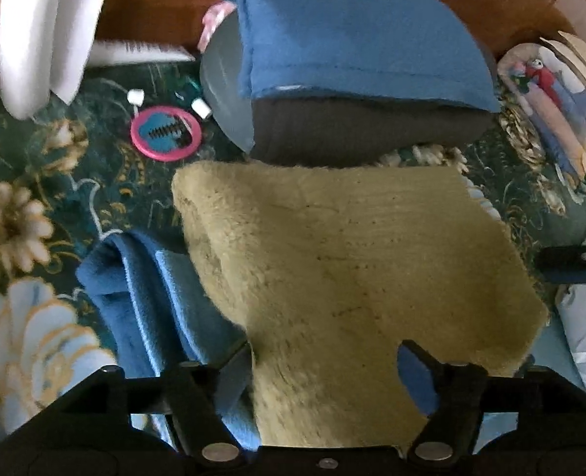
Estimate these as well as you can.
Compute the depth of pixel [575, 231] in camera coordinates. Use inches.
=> 25.1
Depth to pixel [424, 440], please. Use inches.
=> 2.3
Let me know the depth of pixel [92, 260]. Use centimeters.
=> 20.6
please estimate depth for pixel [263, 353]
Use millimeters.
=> 154
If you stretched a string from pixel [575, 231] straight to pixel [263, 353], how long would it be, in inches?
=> 31.8
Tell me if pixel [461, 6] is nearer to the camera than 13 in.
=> no
